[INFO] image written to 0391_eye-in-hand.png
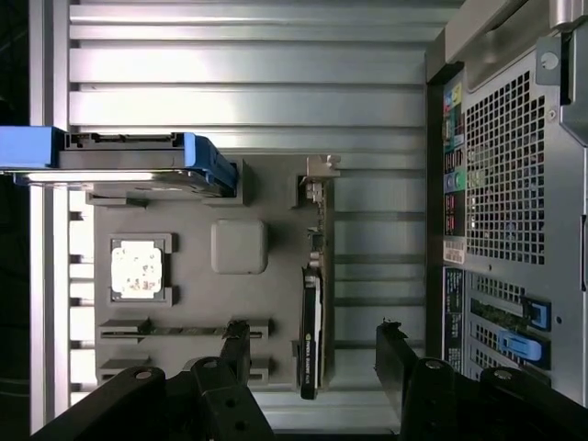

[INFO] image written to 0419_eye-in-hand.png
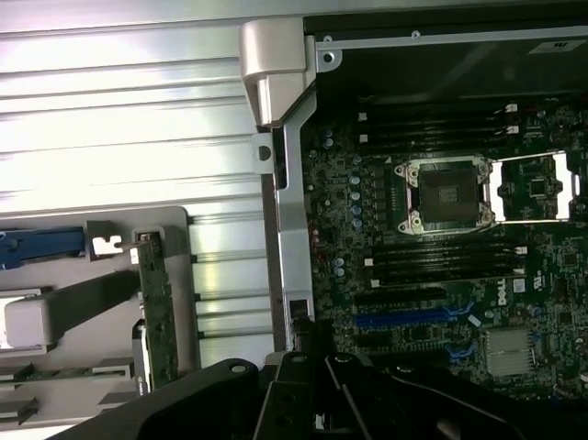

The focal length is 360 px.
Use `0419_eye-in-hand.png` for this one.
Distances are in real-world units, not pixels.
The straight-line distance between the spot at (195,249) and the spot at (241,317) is 8.4 centimetres.
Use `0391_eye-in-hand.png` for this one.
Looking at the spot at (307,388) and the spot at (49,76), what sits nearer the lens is the spot at (307,388).
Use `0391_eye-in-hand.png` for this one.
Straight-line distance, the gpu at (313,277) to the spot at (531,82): 17.7 centimetres.
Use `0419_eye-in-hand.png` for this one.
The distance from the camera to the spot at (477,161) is 35.2 centimetres.
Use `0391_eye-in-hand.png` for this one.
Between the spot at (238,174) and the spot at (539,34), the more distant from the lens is the spot at (238,174).
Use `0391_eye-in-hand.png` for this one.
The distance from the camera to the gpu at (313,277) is 25.7 centimetres.
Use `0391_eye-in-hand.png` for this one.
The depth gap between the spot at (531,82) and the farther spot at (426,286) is 11.8 centimetres.
